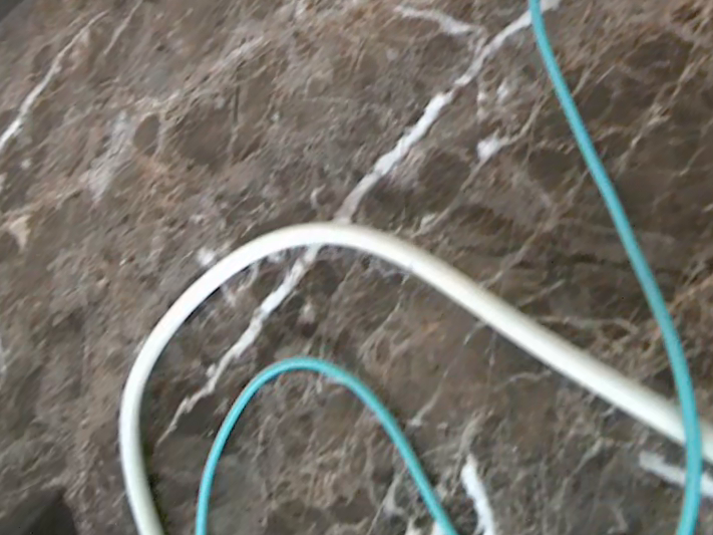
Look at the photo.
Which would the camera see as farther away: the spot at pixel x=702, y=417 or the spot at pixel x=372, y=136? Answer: the spot at pixel x=372, y=136
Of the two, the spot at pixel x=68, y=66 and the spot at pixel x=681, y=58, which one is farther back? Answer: the spot at pixel x=68, y=66
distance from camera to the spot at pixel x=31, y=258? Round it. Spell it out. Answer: thirty-four centimetres
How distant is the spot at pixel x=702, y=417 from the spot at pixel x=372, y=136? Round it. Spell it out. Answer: fourteen centimetres
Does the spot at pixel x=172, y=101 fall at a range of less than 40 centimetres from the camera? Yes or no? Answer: yes
